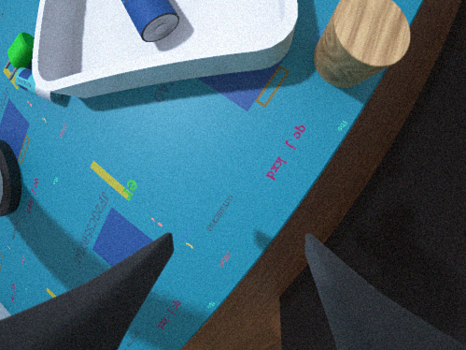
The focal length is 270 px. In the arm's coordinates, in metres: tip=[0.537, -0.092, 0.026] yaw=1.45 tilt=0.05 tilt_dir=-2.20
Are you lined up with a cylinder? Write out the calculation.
Cylinder: pixel (361, 39)
Spot straight below the gripper: (250, 202)
Error right in the image ≈ 0.064 m
Error up in the image ≈ 0.100 m
Image right, in the arm's axes = (cos(yaw), sin(yaw)) = (cos(1.45), sin(1.45)) = (0.121, 0.993)
Image up, in the arm's axes = (-sin(yaw), cos(yaw)) = (-0.993, 0.121)
Move = error right × image right + error up × image up = 0.064 × (0.121, 0.993) + 0.100 × (-0.993, 0.121) = (-0.092, 0.076) m
New position = tip + move = (0.537, -0.092) + (-0.092, 0.076) = (0.445, -0.016) m
Distance to move = √((-0.092)² + 0.076²) = 0.119 m
Lined up (within 0.02 m)? 0.119 ≥ 0.02, so no
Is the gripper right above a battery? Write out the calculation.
Battery: pixel (146, 4)
Spot straight below the gripper: (250, 202)
Error right in the image ≈ -0.071 m
Error up in the image ≈ 0.147 m
Image right, in the arm's axes = (cos(yaw), sin(yaw)) = (cos(1.45), sin(1.45)) = (0.121, 0.993)
Image up, in the arm's axes = (-sin(yaw), cos(yaw)) = (-0.993, 0.121)
Move = error right × image right + error up × image up = -0.071 × (0.121, 0.993) + 0.147 × (-0.993, 0.121) = (-0.155, -0.053) m
New position = tip + move = (0.537, -0.092) + (-0.155, -0.053) = (0.382, -0.145) m
Distance to move = √((-0.155)² + (-0.053)²) = 0.164 m
Lined up (within 0.02 m)? 0.164 ≥ 0.02, so no
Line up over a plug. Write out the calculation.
Plug: pixel (21, 52)
Spot straight below the gripper: (250, 202)
Error right in the image ≈ -0.232 m
Error up in the image ≈ 0.139 m
Image right, in the arm's axes = (cos(yaw), sin(yaw)) = (cos(1.45), sin(1.45)) = (0.121, 0.993)
Image up, in the arm's axes = (-sin(yaw), cos(yaw)) = (-0.993, 0.121)
Move = error right × image right + error up × image up = -0.232 × (0.121, 0.993) + 0.139 × (-0.993, 0.121) = (-0.166, -0.214) m
New position = tip + move = (0.537, -0.092) + (-0.166, -0.214) = (0.371, -0.306) m
Distance to move = √((-0.166)² + (-0.214)²) = 0.271 m
Already lined up (within 0.02 m)? 0.271 ≥ 0.02, so no
